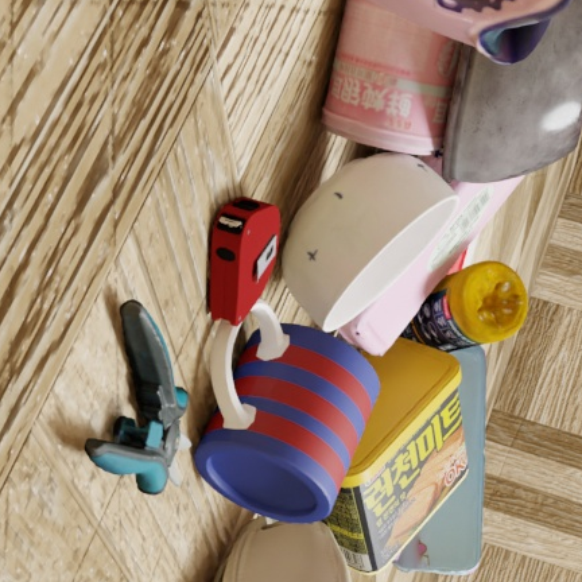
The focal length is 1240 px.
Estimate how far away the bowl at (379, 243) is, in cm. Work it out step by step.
Edge pixels: (292, 296), (425, 163)
Physical span ≈ 10.2 cm
Span in the image = √((425 - 292)² + (296 - 163)²) = 188 px
Depth = focal length × physical span / span in the image = 1240 × 10.2 / 188 = 67.3 cm
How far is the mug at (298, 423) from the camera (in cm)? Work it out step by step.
Edge pixels: (331, 334), (251, 512)
Physical span ≈ 9.9 cm
Span in the image = √((331 - 251)² + (512 - 334)²) = 195 px
Depth = focal length × physical span / span in the image = 1240 × 9.9 / 195 = 63.0 cm
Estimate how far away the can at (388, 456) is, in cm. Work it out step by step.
Edge pixels: (434, 348), (373, 573)
Physical span ≈ 15.8 cm
Span in the image = √((434 - 373)² + (573 - 348)²) = 233 px
Depth = focal length × physical span / span in the image = 1240 × 15.8 / 233 = 84.1 cm
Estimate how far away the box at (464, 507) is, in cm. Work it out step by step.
Edge pixels: (482, 347), (423, 572)
Physical span ≈ 18.6 cm
Span in the image = √((482 - 423)² + (572 - 347)²) = 233 px
Depth = focal length × physical span / span in the image = 1240 × 18.6 / 233 = 99.0 cm
